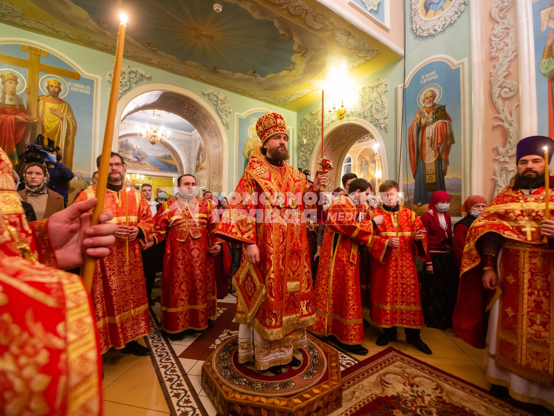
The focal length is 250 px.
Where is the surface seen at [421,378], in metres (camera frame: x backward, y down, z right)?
(-2.52, 1.75, 1.48)

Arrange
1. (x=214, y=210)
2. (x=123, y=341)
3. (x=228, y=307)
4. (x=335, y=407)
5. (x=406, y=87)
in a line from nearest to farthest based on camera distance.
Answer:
(x=335, y=407), (x=123, y=341), (x=214, y=210), (x=228, y=307), (x=406, y=87)

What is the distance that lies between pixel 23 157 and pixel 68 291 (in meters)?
4.98

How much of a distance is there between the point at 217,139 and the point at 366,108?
14.2ft

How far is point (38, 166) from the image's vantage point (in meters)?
3.23

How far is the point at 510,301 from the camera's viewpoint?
2.26m

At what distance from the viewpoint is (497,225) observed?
2.32 metres

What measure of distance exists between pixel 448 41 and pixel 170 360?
7288mm

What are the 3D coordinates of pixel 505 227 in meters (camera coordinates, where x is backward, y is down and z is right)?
(-2.28, 0.18, 2.13)

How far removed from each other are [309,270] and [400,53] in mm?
5943

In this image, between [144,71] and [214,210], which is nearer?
[214,210]

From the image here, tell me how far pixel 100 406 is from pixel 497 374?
128 inches

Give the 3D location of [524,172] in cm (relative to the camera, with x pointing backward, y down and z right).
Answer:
(-229, -34, 232)

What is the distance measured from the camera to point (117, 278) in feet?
8.95

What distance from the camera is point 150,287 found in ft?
14.8

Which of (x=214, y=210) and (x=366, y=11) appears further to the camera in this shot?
(x=366, y=11)

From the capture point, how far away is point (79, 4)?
453 cm

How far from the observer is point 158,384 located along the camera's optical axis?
2.41 metres

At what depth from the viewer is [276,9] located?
474 centimetres

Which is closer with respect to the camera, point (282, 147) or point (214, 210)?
point (282, 147)

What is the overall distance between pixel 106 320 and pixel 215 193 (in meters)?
5.26

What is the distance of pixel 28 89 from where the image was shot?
4.95m

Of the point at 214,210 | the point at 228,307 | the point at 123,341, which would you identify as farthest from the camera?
the point at 228,307
